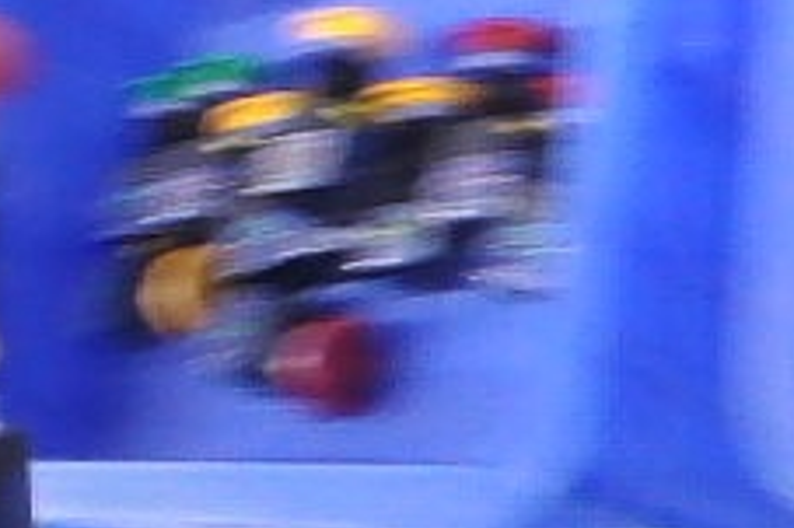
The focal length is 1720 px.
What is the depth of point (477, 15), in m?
0.675
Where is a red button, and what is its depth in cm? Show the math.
Position in the image: (327, 361)
Edge pixels: (284, 336), (378, 383)
Apparent span = sqrt((378 - 284)^2 + (383 - 336)^2) = 105 px
Physical span ≈ 3.8 cm
Distance = focal length * physical span / apparent span = 1720 * 3.8 / 105 = 62.2 cm
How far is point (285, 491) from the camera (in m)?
0.400
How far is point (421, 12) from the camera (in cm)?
70.2
